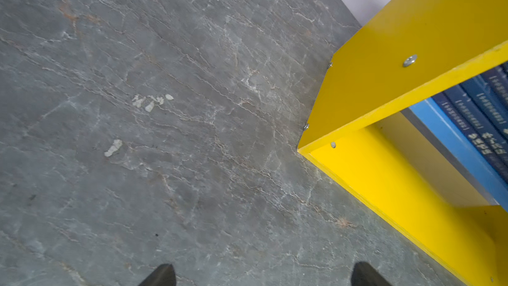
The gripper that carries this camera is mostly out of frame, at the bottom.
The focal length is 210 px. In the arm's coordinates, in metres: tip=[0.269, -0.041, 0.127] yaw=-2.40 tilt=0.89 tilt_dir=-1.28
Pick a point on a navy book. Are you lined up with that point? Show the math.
Navy book: pixel (484, 142)
Where the gripper would land if lowered straight down: (196, 254)
Offset right in the image ~ 0.184 m
Offset up in the image ~ 0.081 m
Image right, in the arm's axes = (cos(yaw), sin(yaw)) = (cos(-2.40), sin(-2.40)) = (-0.737, -0.675)
Image up, in the arm's axes = (-sin(yaw), cos(yaw)) = (0.675, -0.737)
Move = offset right * image right + offset up * image up = 0.184 * (-0.737, -0.675) + 0.081 * (0.675, -0.737) = (-0.081, -0.184) m
Target = tip + move = (0.269, -0.041) + (-0.081, -0.184) = (0.188, -0.225) m
Length of the move = sqrt((-0.081)**2 + (-0.184)**2) = 0.201 m
Lined up (within 0.02 m)? 0.201 >= 0.02, so no
